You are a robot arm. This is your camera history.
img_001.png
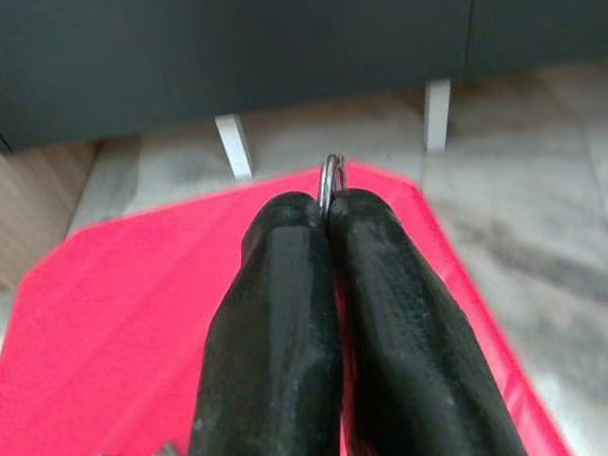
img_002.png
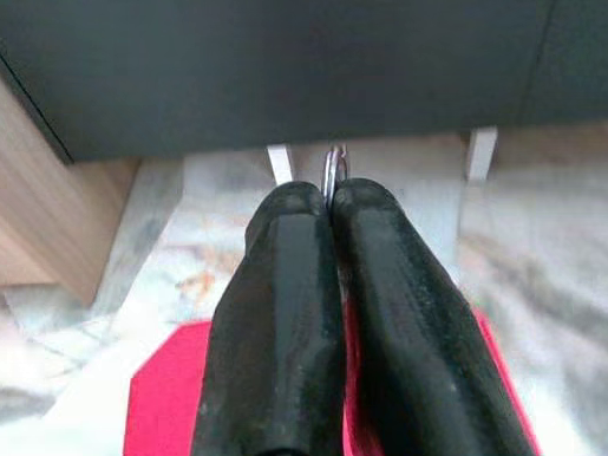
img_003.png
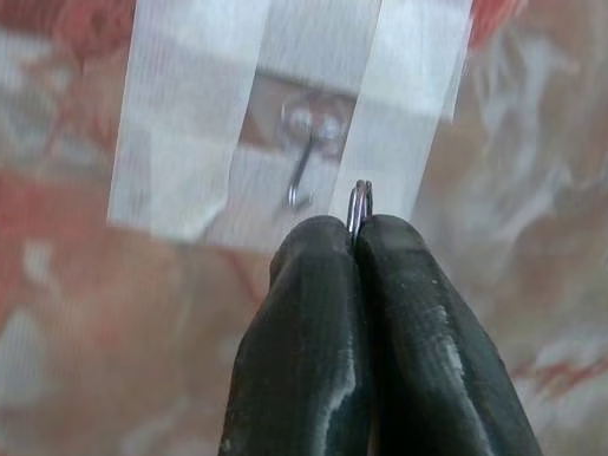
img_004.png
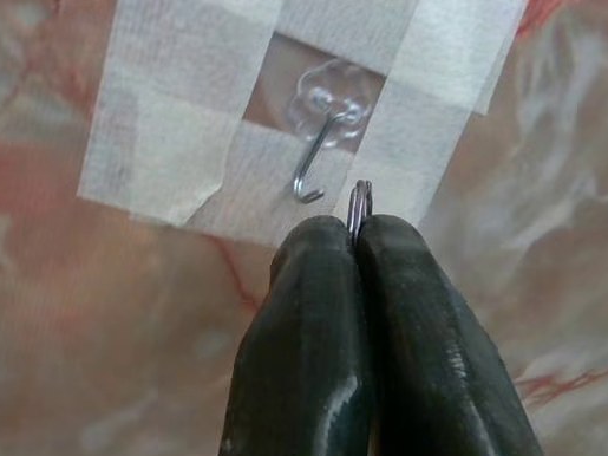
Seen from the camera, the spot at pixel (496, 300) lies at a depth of 17.5 centimetres.
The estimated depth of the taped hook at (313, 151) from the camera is 12.4 centimetres.
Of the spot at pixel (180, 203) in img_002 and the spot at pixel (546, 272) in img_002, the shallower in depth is the spot at pixel (546, 272) in img_002.
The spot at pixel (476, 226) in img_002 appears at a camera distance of 91.5 centimetres.
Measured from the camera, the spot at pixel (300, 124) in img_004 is 12.0 centimetres away.
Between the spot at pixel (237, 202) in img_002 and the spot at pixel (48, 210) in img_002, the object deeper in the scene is the spot at pixel (237, 202) in img_002.
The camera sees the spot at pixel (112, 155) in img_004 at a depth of 10.7 centimetres.
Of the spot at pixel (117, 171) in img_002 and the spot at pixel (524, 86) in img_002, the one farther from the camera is the spot at pixel (117, 171) in img_002.
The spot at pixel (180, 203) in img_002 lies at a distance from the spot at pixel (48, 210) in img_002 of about 29.8 centimetres.
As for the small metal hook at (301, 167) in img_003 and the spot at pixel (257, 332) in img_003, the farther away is the small metal hook at (301, 167) in img_003.
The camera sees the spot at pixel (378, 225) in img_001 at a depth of 7.4 centimetres.
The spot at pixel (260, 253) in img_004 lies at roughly 13.4 centimetres from the camera.
